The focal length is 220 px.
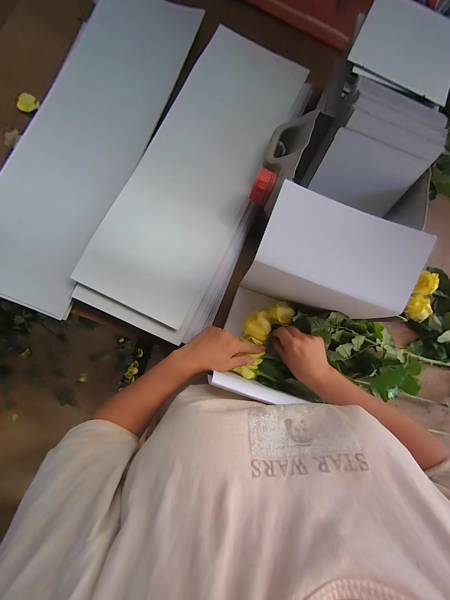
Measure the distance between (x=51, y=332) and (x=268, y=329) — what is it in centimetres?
132.5

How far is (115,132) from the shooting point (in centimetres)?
51.1

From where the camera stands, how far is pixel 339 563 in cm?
13.6

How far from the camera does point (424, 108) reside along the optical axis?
13.47 inches

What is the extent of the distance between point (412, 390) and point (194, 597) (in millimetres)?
513

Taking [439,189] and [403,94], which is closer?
[403,94]

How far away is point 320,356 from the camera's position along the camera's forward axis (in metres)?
0.348

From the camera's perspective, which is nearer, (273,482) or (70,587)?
(70,587)

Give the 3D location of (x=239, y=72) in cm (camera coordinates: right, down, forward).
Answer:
(2.9, -45.1, 43.1)

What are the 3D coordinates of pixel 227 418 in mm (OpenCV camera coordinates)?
(2, 122, 225)

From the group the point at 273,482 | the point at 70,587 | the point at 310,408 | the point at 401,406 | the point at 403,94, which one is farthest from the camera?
the point at 401,406

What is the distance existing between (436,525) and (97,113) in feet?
2.581

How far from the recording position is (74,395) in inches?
48.52

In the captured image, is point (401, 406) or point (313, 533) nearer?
point (313, 533)

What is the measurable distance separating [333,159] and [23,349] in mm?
1624

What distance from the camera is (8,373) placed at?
1.202 meters

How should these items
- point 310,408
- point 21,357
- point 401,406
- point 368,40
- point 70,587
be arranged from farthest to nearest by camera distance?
point 21,357 > point 401,406 > point 368,40 > point 310,408 > point 70,587

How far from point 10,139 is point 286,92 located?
545 millimetres

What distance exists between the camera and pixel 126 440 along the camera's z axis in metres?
0.248

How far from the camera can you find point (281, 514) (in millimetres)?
164

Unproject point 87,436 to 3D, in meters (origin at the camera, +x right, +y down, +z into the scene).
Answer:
(-0.161, 0.160, 0.254)

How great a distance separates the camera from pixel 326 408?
0.257 meters

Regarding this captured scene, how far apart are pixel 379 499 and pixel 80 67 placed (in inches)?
31.24
